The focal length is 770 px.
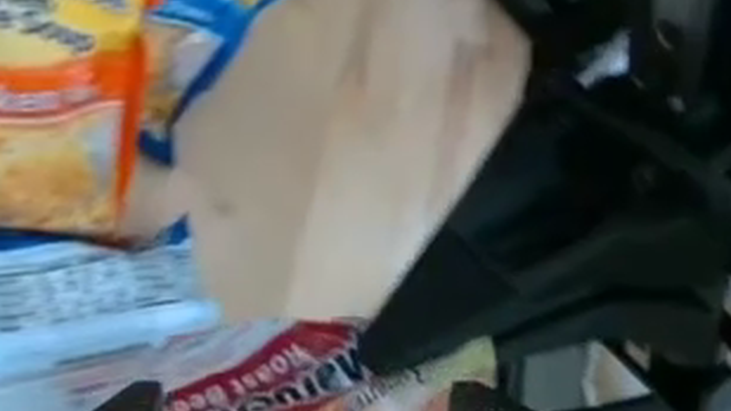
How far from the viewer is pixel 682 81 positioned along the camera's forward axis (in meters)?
0.183

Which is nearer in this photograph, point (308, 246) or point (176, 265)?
point (176, 265)

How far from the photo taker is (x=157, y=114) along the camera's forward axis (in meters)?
0.336

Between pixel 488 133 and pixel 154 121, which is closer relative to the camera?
pixel 154 121

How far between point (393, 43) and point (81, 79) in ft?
0.969

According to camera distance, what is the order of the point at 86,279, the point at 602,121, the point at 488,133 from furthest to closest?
the point at 488,133, the point at 86,279, the point at 602,121

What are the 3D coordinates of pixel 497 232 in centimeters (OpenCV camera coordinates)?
(3.1, 0.7, 19.4)

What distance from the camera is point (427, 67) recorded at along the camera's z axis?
558 millimetres

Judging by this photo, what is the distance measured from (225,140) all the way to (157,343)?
0.433 feet

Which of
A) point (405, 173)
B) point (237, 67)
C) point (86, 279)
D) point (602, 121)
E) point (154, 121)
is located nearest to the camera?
point (602, 121)

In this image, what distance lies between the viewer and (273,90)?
0.428 metres

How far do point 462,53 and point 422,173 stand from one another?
128 millimetres

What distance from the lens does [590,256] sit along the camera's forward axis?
187 millimetres

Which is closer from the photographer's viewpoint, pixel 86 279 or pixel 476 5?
pixel 86 279

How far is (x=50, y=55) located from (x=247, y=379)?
15.1cm

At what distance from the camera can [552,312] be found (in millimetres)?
194

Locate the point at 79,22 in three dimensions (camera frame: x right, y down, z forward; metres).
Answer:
(-0.103, -0.066, 0.268)

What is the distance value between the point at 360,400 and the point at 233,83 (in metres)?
0.262

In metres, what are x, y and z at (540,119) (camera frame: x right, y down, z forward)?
(0.041, -0.020, 0.199)

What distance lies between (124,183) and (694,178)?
197 mm

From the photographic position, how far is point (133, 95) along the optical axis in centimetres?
29.2

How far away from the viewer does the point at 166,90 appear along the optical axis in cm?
33.6

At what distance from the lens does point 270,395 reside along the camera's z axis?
172mm
